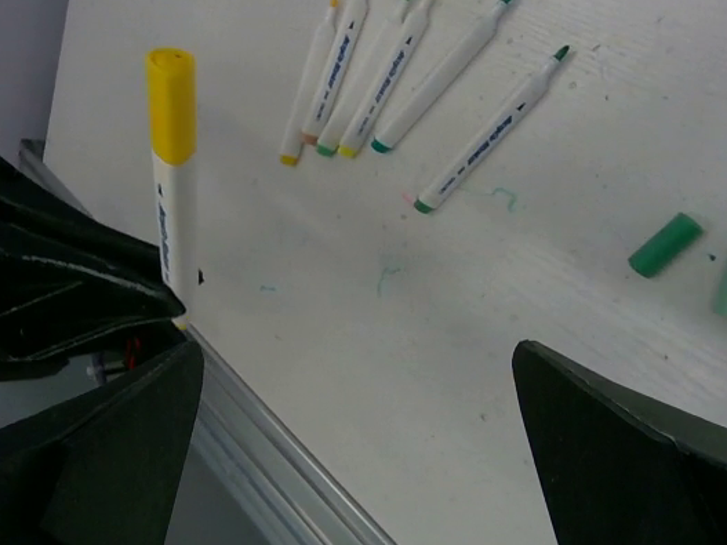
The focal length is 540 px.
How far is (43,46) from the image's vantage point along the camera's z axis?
23.75 inches

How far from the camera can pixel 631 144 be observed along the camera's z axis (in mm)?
244

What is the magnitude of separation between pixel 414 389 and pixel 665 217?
0.558 feet

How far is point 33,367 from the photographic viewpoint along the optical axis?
0.757 ft

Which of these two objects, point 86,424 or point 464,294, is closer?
point 86,424

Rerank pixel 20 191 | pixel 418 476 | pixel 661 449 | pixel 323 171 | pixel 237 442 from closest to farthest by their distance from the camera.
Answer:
1. pixel 661 449
2. pixel 20 191
3. pixel 418 476
4. pixel 323 171
5. pixel 237 442

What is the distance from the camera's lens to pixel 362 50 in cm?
33.2

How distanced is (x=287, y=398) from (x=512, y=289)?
0.200m

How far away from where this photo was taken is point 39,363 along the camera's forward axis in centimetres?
22.7

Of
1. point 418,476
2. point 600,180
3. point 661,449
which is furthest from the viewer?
point 418,476

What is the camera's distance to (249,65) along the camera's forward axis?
39.8cm

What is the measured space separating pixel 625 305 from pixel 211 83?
342mm

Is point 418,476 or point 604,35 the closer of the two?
point 604,35

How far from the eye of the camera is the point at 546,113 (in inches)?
10.49

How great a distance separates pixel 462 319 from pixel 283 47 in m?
0.225

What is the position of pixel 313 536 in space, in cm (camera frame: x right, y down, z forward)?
(-3.6, 19.1, 39.7)

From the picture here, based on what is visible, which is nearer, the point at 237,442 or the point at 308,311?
the point at 308,311

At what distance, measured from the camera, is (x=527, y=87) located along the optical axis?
261 millimetres

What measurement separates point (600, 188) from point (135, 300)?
210mm

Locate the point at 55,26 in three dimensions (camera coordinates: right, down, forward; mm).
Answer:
(-348, -277, 599)

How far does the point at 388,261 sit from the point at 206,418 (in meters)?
0.237

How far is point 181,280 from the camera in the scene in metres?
0.193

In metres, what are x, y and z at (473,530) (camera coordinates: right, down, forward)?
(0.064, 0.150, 0.317)
